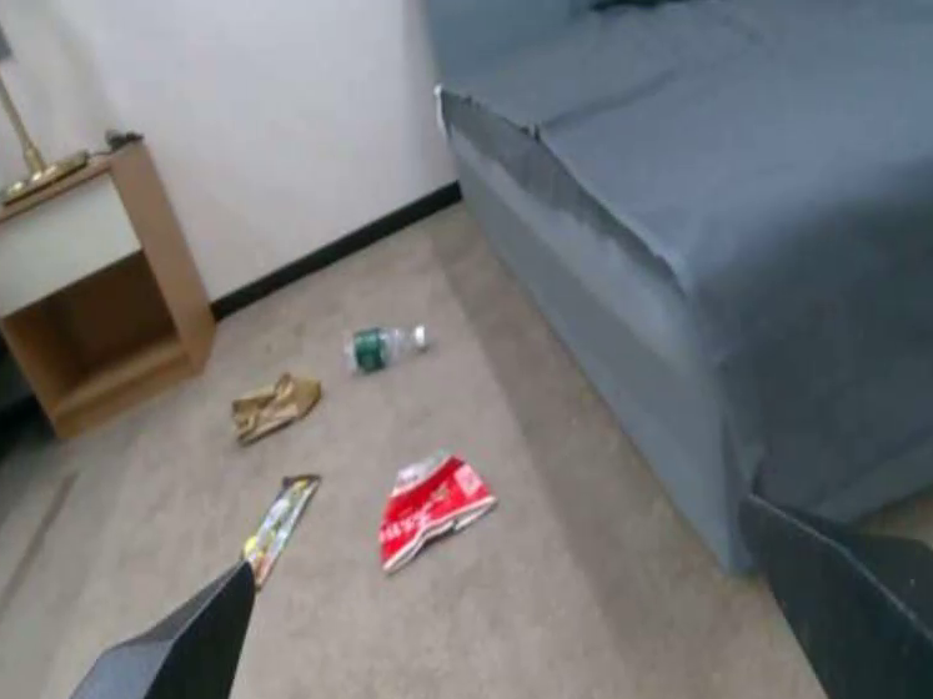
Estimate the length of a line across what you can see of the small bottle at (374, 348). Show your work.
Actual size ≈ 16.5 cm
Edge pixels: (346, 356), (425, 336)
Size in pixels = √((425 − 346)² + (356 − 336)²) = 81 px
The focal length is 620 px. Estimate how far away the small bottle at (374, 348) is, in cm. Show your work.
Distance from the camera = focal length × actual size / size in pixels = 620 × 16.5 / 81 = 126.3 cm
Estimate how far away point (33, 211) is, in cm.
138.1
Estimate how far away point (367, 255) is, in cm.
181.4
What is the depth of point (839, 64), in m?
0.61
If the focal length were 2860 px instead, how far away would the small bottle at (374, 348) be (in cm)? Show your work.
Distance from the camera = focal length × actual size / size in pixels = 2860 × 16.5 / 81 = 582.6 cm
